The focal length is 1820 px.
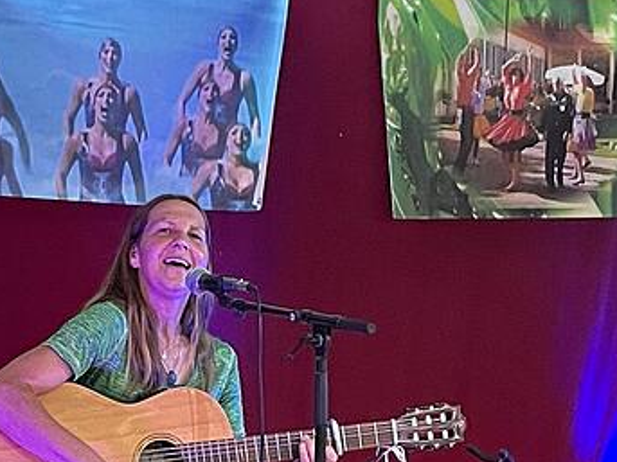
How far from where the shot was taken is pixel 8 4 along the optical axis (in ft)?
18.3

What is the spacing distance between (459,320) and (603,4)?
1.26m

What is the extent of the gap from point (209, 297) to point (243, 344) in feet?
5.86

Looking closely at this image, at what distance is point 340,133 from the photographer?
6288mm

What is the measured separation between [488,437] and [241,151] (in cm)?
148

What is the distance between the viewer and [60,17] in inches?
223

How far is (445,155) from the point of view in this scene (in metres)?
6.38

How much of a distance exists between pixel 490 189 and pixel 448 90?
39 cm

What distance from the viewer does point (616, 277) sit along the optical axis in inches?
269

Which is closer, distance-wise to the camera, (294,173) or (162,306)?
(162,306)

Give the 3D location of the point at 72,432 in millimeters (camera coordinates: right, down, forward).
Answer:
(-523, 447, 4006)

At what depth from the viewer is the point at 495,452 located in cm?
660

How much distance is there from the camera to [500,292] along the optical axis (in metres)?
6.64

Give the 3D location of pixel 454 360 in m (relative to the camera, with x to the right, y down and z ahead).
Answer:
(0.53, 0.47, 6.56)

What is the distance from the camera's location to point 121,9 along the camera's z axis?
576cm

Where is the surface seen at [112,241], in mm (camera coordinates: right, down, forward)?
(-640, 35, 5914)

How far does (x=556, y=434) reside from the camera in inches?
266

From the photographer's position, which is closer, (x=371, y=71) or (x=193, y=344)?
(x=193, y=344)

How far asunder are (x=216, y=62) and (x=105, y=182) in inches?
21.7

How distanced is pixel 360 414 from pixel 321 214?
2.38 ft

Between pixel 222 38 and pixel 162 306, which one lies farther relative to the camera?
pixel 222 38
